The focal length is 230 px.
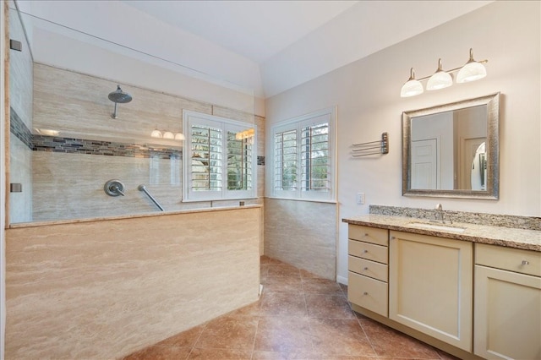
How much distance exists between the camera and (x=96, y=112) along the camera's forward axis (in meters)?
2.32

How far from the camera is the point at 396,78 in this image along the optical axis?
231 centimetres

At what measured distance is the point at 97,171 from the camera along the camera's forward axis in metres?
2.31

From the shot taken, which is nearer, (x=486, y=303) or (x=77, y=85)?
(x=486, y=303)

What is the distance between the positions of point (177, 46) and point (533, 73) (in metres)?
3.28

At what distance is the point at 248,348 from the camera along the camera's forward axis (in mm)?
1703

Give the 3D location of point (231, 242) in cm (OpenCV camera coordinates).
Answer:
(-38, 60, 222)

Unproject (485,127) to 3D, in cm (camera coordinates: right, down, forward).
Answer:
(169, -42, 181)

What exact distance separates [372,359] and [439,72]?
2200 millimetres

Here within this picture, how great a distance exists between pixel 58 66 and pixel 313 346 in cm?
328

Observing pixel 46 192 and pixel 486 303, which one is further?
pixel 46 192

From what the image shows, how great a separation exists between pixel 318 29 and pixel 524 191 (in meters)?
2.40

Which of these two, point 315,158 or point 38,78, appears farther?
point 315,158

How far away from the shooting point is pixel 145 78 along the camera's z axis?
2.65 m

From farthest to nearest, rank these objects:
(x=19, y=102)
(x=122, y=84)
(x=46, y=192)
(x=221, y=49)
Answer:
(x=221, y=49) → (x=122, y=84) → (x=46, y=192) → (x=19, y=102)

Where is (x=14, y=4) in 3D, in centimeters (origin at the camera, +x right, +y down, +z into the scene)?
(-164, -112, 147)

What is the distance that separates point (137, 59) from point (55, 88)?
0.84 meters

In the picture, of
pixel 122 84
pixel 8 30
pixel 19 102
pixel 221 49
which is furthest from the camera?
pixel 221 49

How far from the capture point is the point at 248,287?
2336 mm

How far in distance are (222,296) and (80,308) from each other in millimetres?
1060

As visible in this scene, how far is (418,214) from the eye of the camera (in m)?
2.15

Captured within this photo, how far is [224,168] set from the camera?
124 inches

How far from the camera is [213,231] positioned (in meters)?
2.10
